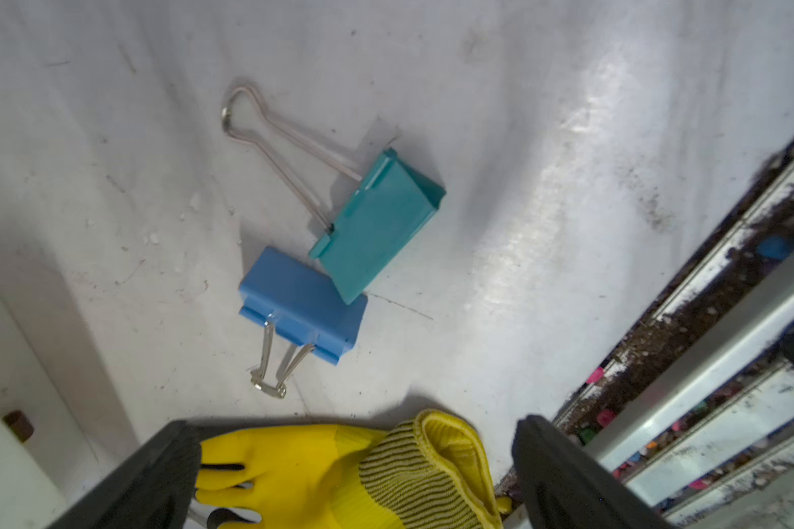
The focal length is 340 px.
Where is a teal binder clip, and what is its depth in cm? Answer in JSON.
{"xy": [397, 198], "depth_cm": 11.3}
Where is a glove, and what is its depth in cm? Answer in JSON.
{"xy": [346, 484], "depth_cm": 19.6}
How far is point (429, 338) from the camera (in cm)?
15.8
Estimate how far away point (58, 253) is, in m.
0.192
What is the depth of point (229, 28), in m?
0.112
